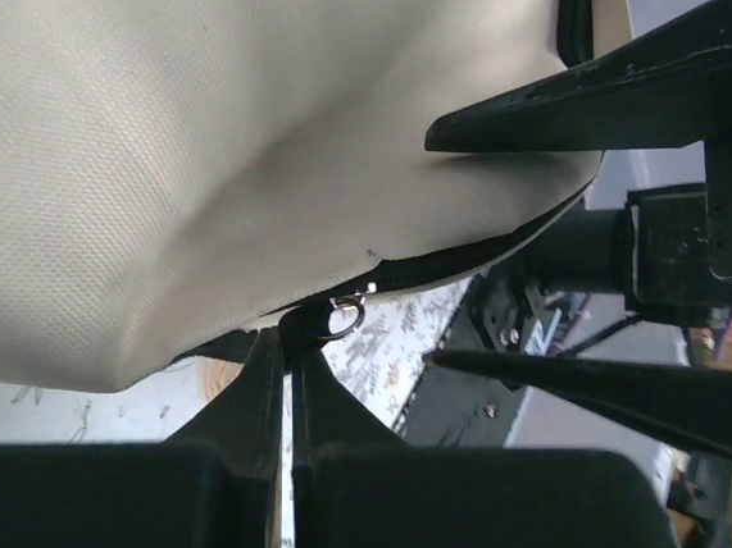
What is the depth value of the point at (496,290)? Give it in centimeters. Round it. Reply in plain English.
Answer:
The distance from the camera to the point at (496,290) is 40 cm.
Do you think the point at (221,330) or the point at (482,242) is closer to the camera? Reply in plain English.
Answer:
Comparing the point at (221,330) and the point at (482,242), the smaller distance from the camera belongs to the point at (221,330).
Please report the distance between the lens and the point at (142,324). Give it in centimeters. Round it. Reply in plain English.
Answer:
Measured from the camera, the point at (142,324) is 10 cm away.
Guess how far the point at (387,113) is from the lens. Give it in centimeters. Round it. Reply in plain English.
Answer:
From the lens, the point at (387,113) is about 15 cm away.
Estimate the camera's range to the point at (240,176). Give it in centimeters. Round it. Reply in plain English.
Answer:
The range from the camera to the point at (240,176) is 12 cm.
